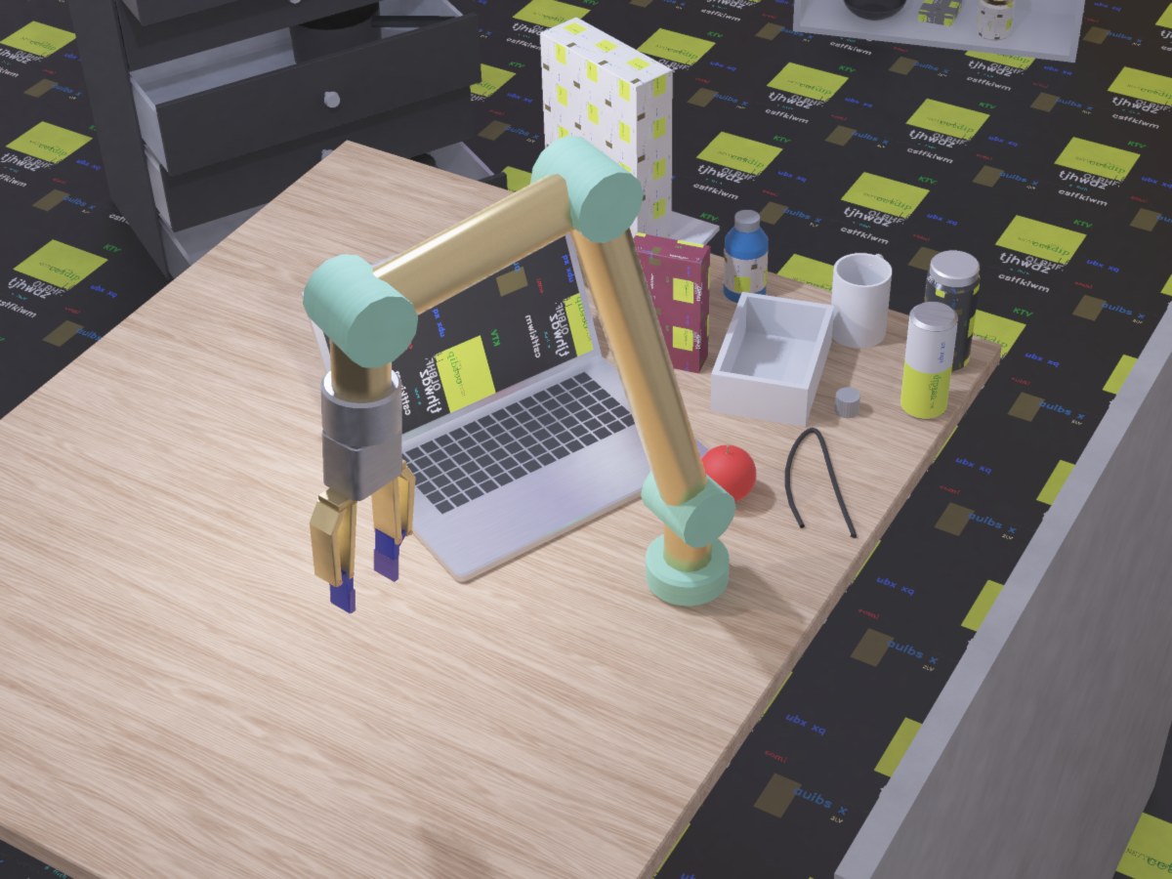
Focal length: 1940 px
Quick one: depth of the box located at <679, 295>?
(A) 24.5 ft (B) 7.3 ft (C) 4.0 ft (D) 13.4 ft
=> (B)
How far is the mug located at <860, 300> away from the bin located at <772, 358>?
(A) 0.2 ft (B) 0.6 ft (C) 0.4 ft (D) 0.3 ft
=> (C)
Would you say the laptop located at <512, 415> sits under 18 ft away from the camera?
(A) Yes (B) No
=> (A)
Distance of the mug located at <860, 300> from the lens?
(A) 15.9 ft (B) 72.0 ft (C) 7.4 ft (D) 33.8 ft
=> (C)
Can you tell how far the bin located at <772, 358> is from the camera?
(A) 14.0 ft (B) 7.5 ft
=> (B)
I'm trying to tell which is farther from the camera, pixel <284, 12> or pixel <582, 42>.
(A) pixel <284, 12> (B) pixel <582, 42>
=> (A)
